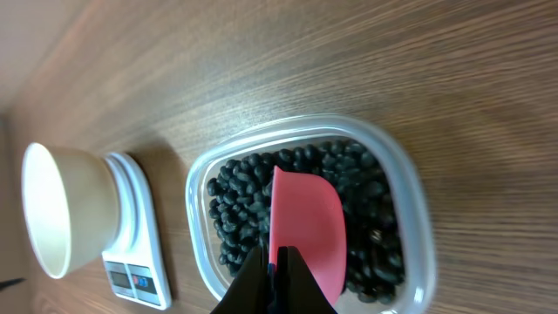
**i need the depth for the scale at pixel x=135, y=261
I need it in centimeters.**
38.1 cm.

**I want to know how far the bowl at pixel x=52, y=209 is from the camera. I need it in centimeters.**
40.7 cm.

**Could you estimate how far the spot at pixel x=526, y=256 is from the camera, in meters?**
0.155 m.

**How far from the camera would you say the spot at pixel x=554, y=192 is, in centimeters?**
14.6 cm.

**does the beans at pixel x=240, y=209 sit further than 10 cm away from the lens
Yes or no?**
Yes.

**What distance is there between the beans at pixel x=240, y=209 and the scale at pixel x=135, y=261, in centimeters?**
27.2 cm.

